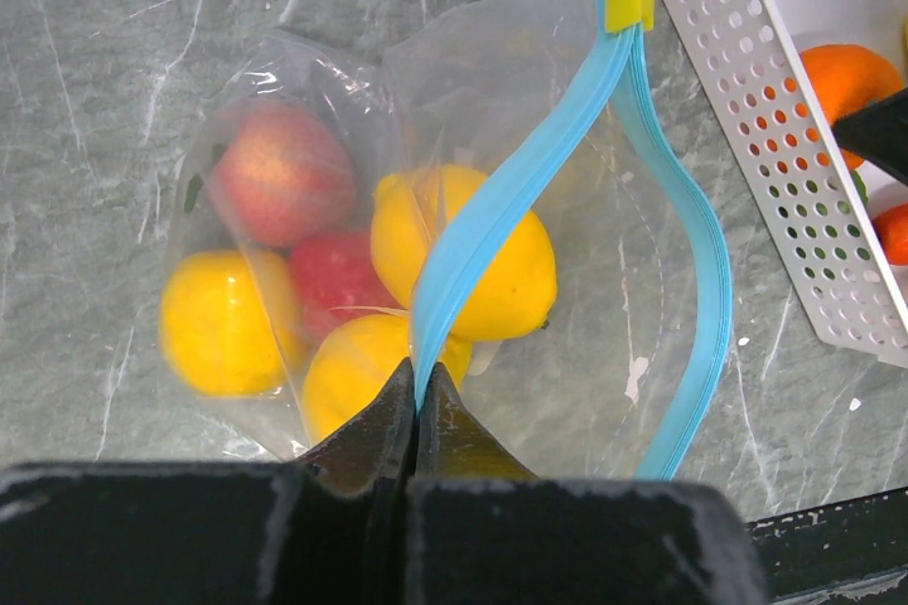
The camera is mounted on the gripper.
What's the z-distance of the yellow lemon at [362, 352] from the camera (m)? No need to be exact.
0.21 meters.
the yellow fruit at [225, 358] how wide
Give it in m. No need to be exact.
0.07 meters.
